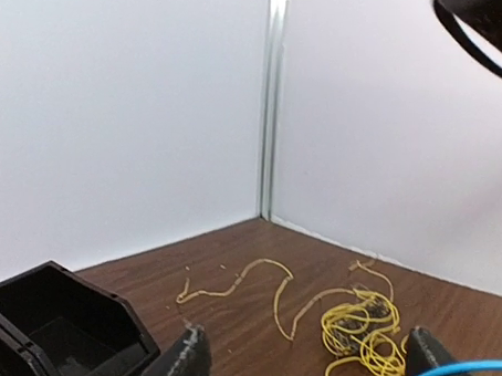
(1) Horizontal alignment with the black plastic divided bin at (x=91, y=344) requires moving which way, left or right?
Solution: left
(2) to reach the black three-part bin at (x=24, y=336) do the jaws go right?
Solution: No.
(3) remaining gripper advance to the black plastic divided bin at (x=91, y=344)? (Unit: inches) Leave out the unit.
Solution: 6.2
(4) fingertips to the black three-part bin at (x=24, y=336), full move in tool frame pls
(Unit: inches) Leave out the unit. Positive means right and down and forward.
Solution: (-9.7, 6.2, 3.3)
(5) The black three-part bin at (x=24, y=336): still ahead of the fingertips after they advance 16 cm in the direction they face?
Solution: No.
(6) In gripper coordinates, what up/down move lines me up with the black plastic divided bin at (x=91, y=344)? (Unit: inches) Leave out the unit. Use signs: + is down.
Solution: 10.1
